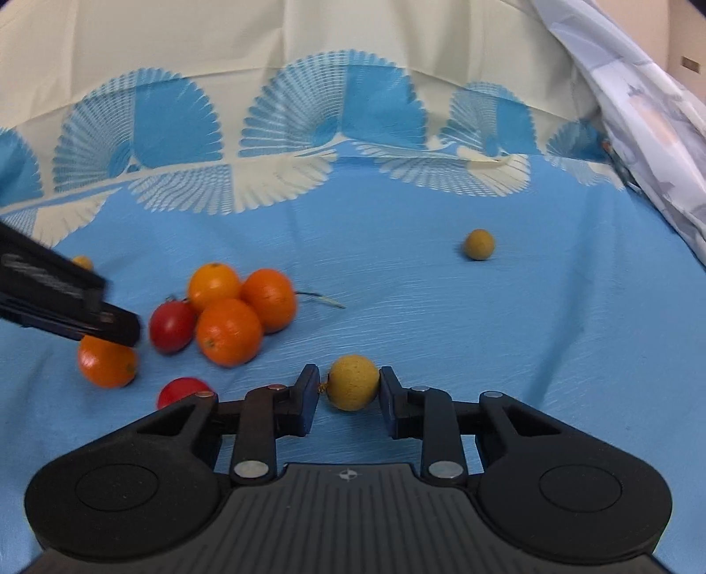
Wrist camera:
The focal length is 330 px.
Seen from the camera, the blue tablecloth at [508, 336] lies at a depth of eight inches.
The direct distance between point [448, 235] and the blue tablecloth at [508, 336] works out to five inches.
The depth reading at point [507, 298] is nine inches.
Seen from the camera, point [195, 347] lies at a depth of seven inches.
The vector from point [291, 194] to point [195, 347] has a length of eight inches.
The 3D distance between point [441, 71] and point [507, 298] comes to fifteen inches.
